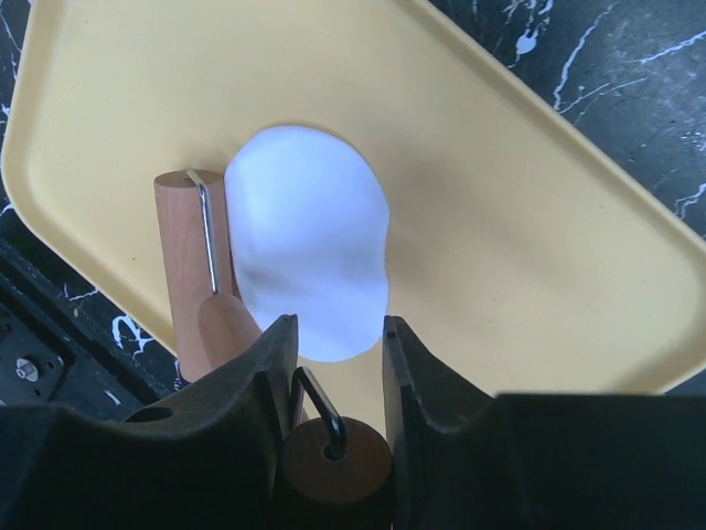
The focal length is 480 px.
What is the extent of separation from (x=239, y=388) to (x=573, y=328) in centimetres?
15.5

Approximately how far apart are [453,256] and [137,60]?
0.168m

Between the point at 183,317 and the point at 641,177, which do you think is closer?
the point at 641,177

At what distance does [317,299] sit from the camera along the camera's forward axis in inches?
9.17

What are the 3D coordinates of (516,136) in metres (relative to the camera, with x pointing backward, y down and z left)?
(-0.174, -0.047, -0.060)

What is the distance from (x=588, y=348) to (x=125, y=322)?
0.264 metres

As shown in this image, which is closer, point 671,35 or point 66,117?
point 671,35

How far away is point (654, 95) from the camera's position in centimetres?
15.6

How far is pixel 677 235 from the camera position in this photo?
167mm

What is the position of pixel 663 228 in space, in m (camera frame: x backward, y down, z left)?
(-0.168, -0.013, -0.112)

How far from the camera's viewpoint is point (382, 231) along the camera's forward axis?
20.9 centimetres

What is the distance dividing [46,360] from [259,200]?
0.235 meters

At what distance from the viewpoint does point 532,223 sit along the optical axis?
184 mm

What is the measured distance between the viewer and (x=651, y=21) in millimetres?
149

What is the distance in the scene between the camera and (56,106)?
9.78 inches

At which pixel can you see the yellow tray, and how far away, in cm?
(515,221), 18.7 cm

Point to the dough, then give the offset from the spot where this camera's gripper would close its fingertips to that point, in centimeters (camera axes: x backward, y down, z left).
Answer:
(308, 253), offset (-7.6, -2.5, 1.7)

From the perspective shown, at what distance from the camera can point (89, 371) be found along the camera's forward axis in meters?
0.342

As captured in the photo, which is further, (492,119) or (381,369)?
(381,369)
